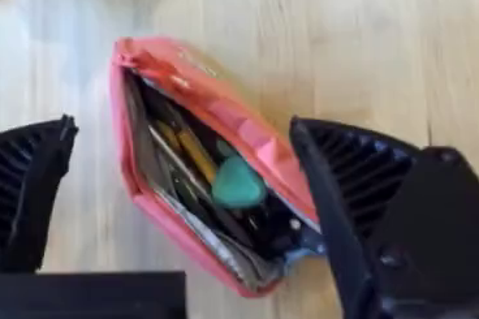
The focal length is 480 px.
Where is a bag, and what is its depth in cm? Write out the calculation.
Pixel: (198, 142)
Edge pixels: (111, 77), (300, 256)
Size in the image = √((300 - 111)² + (256 - 77)²) = 260 px
Real size ≈ 19.4 cm
Distance = focal length · real size / size in the image = 480 · 19.4 / 260 = 35.8 cm
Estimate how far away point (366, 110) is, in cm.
39.9
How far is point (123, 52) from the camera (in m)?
0.335
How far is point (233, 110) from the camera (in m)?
0.336
